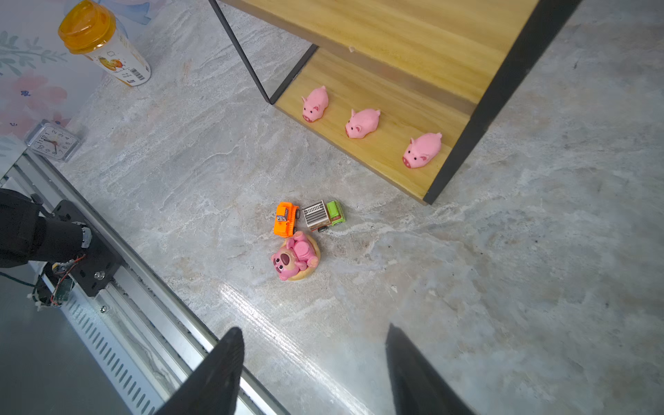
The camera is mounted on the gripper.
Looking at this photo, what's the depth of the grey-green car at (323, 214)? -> approximately 0.290 m
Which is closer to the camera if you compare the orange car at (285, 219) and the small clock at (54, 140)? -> the orange car
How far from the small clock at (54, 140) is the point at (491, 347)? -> approximately 0.786 m
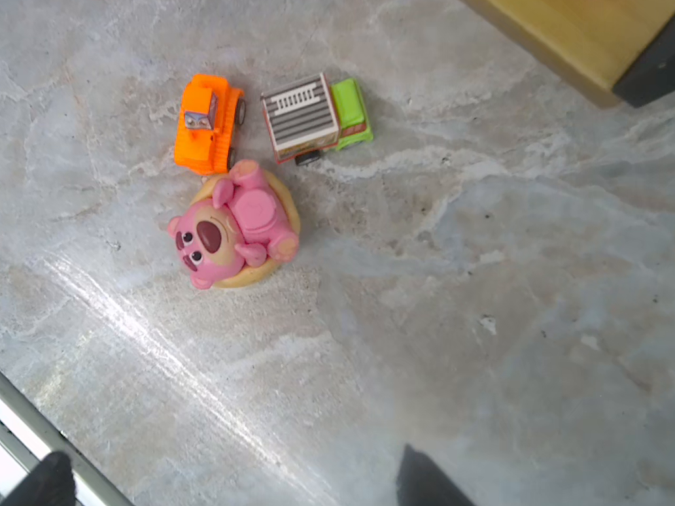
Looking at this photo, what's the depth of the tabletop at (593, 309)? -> approximately 0.234 m
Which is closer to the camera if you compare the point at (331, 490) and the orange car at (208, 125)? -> the orange car at (208, 125)
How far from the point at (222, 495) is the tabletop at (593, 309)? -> approximately 0.196 m
